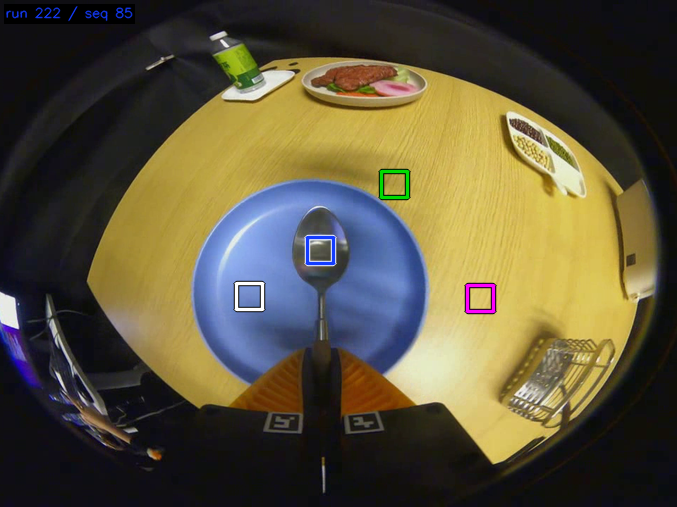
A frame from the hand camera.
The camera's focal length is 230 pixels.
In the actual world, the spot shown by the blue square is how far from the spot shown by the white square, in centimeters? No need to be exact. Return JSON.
{"result_cm": 10}
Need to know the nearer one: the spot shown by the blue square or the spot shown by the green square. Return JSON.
{"result": "spot shown by the blue square"}
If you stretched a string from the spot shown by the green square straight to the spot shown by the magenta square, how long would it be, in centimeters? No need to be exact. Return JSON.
{"result_cm": 16}
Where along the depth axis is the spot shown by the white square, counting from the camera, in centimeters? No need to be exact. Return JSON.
{"result_cm": 20}
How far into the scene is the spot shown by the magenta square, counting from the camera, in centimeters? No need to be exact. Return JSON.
{"result_cm": 18}
